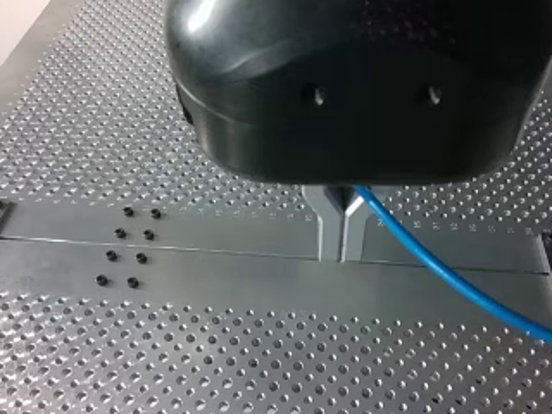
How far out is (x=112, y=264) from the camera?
1.760 ft

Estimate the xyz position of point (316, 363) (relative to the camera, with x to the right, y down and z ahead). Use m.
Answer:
(0.036, 0.139, 0.460)

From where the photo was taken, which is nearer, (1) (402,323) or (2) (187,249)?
(1) (402,323)

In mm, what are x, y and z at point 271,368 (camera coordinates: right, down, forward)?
(-4, 142, 458)

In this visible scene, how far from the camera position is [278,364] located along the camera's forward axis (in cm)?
46.4

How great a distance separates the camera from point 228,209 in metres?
0.58

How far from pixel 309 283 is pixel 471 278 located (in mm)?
164

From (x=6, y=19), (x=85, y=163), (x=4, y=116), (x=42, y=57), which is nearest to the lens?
(x=85, y=163)

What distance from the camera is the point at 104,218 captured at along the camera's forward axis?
57.9cm

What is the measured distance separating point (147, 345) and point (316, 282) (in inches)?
6.66

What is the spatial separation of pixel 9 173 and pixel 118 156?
4.79 inches

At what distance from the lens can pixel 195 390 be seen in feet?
1.46

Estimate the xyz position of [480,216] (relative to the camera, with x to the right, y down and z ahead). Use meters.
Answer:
(0.227, 0.010, 0.572)

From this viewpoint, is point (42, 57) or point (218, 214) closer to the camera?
point (218, 214)

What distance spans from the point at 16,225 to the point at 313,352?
345mm

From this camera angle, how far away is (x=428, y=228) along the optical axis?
1.845 feet

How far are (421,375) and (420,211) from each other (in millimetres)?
195

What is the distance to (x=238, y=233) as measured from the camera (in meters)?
0.56

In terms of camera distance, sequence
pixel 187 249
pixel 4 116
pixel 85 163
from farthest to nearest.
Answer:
1. pixel 4 116
2. pixel 85 163
3. pixel 187 249

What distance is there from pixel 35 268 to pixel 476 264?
1.462 feet

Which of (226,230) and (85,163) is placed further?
(85,163)

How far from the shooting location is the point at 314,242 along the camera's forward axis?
0.55 metres

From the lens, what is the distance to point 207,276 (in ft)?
1.72
